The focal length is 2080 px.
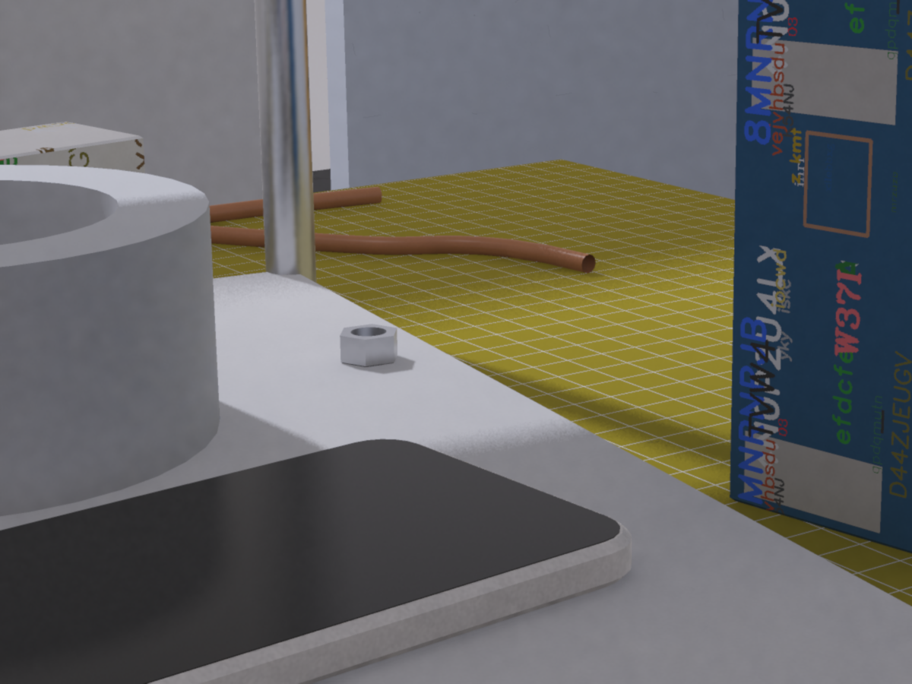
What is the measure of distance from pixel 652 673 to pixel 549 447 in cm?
11.4

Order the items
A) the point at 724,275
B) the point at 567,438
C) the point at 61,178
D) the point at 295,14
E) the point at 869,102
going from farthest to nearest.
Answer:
the point at 724,275, the point at 295,14, the point at 61,178, the point at 567,438, the point at 869,102

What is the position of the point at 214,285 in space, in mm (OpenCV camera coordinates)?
(-67, -16, 573)

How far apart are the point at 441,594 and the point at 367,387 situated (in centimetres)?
14.7

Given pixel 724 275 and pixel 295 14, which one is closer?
pixel 295 14

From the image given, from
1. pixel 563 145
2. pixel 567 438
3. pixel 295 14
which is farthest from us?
pixel 563 145

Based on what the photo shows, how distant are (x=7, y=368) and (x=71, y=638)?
0.086 metres

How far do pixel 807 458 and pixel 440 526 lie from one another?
3.73 inches

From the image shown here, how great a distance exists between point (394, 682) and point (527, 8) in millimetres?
1484

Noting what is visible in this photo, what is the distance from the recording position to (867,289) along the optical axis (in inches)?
15.76

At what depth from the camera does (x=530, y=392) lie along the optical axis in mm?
517

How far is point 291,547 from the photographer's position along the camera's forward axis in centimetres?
35.1

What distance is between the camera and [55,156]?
644mm

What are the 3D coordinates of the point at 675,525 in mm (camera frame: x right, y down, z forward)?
(40, 34, 382)

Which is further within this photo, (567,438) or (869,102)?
(567,438)

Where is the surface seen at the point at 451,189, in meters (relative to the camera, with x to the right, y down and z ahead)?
(-0.002, -0.057, 0.778)

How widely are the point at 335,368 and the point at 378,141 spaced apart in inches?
48.50

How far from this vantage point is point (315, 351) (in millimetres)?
504

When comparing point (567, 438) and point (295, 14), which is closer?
point (567, 438)

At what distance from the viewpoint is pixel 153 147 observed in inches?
40.68

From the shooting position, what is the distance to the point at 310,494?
0.378 metres

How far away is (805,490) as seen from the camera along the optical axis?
0.421 m

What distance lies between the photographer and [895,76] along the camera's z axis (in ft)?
1.267
